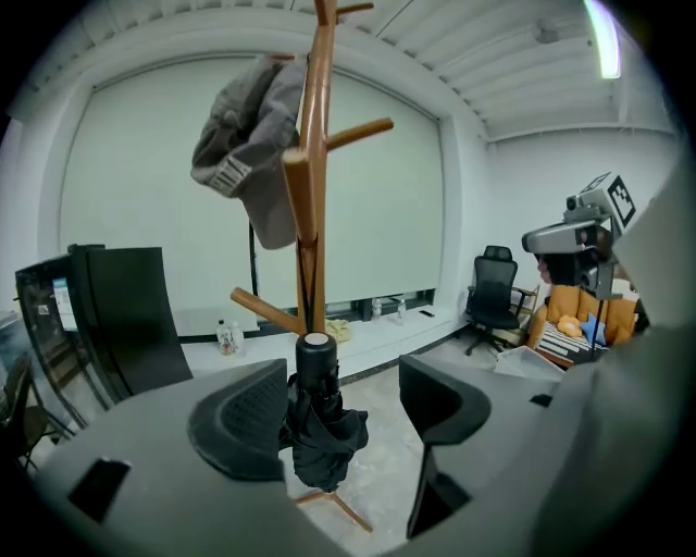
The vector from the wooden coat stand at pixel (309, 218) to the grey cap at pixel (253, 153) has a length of ten centimetres.
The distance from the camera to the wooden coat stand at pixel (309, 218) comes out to twelve centimetres.
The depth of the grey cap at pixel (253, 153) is thirteen centimetres.
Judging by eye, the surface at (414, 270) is one hundred forty-three centimetres from the camera.
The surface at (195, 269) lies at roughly seventy-four centimetres from the camera.
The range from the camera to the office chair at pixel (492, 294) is one hundred forty-eight centimetres.
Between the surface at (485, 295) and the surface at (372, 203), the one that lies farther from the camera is the surface at (485, 295).
